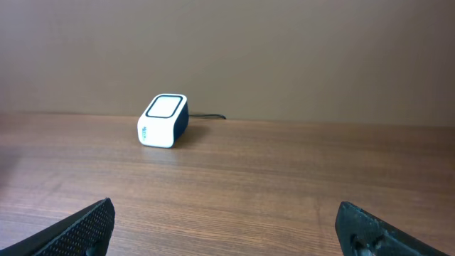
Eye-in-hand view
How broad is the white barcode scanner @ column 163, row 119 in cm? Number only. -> 11.2
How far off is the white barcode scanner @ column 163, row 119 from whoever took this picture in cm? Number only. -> 50.1
